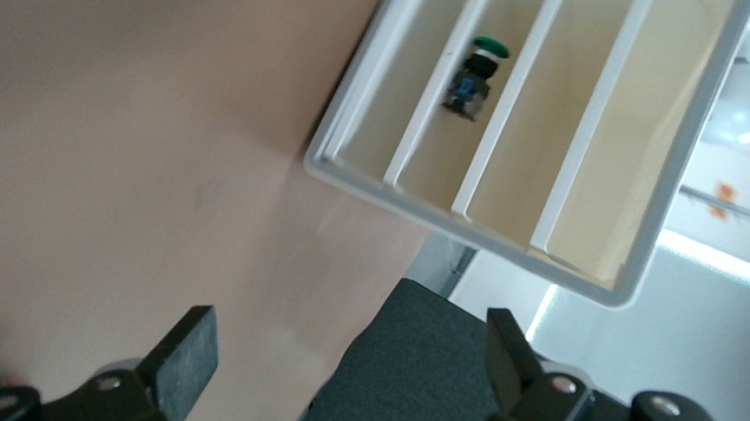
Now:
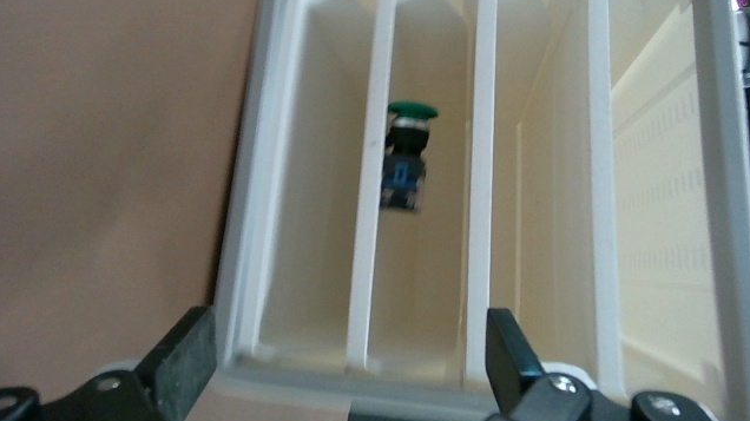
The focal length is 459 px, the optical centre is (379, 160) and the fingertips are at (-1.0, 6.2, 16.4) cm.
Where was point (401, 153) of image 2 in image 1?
[472, 73]
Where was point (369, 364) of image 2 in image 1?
[397, 187]
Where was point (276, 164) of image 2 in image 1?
[384, 51]
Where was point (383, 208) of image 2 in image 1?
[446, 106]
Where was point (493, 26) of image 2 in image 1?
out of view
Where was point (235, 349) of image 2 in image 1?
[323, 153]
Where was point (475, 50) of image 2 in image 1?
[540, 10]
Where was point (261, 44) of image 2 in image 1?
out of view
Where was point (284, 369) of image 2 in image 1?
[347, 173]
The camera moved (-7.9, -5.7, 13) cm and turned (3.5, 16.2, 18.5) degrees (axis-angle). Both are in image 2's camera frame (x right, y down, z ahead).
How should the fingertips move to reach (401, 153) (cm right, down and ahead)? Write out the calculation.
Same point in image 1: (472, 73)
Lens distortion: small
Corrected for the turn = (472, 73) rotated by (-3.5, -16.2, -18.5) degrees = (316, 98)
Parallax in x = 316 - 401 = -85 px
Pixels from centre = 316 - 379 = -63 px
Depth = (focal length × move right - pixels from centre × move ahead) / parallax = (459 × (-7.9) - (-63) × 13) / (-85) = (-3626.1 - (-819)) / (-85) = -2807.1 / (-85) = 33.0 cm
Right of the camera = (x - centre x) × depth / focal length = (401 - 379) × 33.0 / 459 = 1.6 cm
Down from the camera = (y - centre y) × depth / focal length = (153 - 160) × 33.0 / 459 = -0.5 cm
Offset = (right, down, depth) - fingertips = (1.6, -0.5, 33.0) - (-1.0, 6.2, 16.4) = (2.6, -6.7, 16.6) cm
Between the fingers? no
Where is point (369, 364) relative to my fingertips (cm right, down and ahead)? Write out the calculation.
Same point in image 1: (397, 187)
Lens distortion: small
Corrected for the turn = (397, 187) rotated by (-3.5, -16.2, -18.5) degrees = (280, 230)
Parallax in y = 230 - 364 = -134 px
Pixels from centre = 230 - 160 = 70 px
Depth = (focal length × move down - pixels from centre × move ahead) / parallax = (459 × (-5.7) - 70 × 13) / (-134) = (-2616.3 - 910) / (-134) = -3526.3 / (-134) = 26.3 cm
Right of the camera = (x - centre x) × depth / focal length = (369 - 379) × 26.3 / 459 = -0.6 cm
Down from the camera = (y - centre y) × depth / focal length = (364 - 160) × 26.3 / 459 = 11.7 cm
Offset = (right, down, depth) - fingertips = (-0.6, 11.7, 26.3) - (-1.0, 6.2, 16.4) = (0.4, 5.5, 9.9) cm
Between the fingers? no
